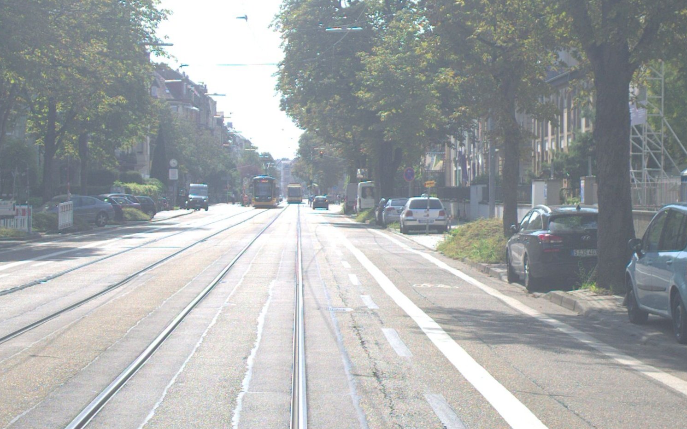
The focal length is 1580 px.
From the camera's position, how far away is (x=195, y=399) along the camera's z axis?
462 inches

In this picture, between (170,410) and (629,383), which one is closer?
(170,410)

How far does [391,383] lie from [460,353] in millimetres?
2864

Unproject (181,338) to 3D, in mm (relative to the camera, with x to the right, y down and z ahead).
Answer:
(-1717, 1311, 16791)

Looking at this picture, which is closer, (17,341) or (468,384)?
(468,384)

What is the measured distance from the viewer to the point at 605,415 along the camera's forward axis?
38.3 feet

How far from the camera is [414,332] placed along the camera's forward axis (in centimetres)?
1790

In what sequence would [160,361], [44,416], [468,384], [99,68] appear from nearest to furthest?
[44,416] < [468,384] < [160,361] < [99,68]

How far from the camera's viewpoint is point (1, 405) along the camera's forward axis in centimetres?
1120

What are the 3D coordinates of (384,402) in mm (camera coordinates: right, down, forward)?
(302, 1399, 11795)

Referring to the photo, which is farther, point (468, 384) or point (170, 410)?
point (468, 384)

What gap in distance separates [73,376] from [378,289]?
43.0 feet

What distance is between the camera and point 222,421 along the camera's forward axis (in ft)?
35.2

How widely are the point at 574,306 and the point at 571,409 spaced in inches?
473

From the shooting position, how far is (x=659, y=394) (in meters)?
13.0

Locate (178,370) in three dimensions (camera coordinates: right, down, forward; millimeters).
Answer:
(-1431, 1347, 13682)

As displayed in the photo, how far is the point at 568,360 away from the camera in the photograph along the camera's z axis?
15.7m

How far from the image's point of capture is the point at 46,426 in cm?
1027

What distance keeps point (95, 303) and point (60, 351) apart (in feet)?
23.4

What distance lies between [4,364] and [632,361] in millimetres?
6305

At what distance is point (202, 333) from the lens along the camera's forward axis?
56.8ft

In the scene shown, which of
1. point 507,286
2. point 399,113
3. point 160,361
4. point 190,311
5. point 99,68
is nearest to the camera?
point 160,361

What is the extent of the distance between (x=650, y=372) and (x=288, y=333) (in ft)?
14.2
